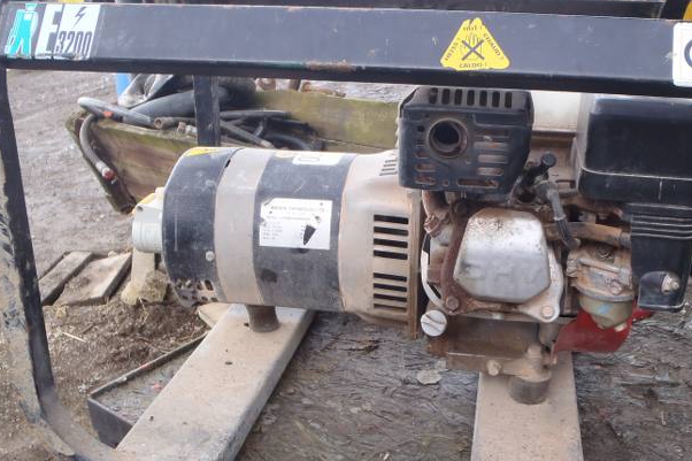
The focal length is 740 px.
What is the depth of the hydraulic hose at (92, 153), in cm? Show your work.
Edge pixels: (87, 115), (111, 181)
True span ≈ 14.0 cm
Apparent span = √((111 - 87)² + (181 - 115)²) = 70 px
Distance = focal length · true span / apparent span = 740 · 14.0 / 70 = 148.0 cm
